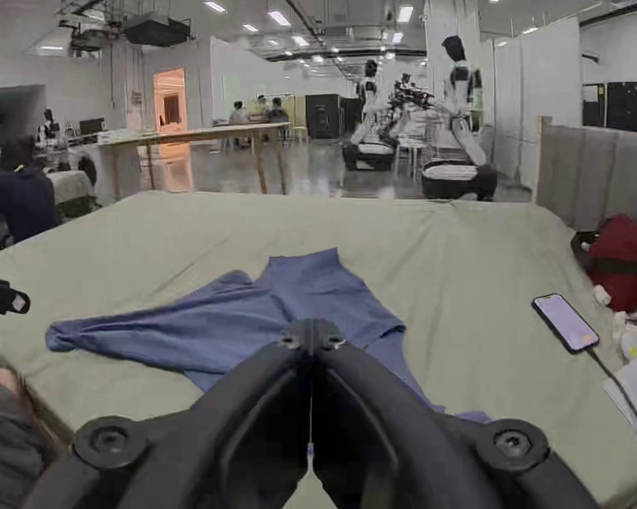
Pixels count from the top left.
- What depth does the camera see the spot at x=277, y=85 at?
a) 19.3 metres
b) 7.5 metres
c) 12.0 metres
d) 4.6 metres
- b
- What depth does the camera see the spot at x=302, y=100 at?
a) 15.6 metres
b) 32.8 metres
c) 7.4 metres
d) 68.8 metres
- c
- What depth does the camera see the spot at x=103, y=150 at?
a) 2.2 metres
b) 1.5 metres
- a
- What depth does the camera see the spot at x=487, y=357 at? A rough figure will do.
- 0.4 metres
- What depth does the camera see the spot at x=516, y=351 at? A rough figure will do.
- 0.4 metres
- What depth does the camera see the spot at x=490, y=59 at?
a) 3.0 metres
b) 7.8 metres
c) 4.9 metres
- a
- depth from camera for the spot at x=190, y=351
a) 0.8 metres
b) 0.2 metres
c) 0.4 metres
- c
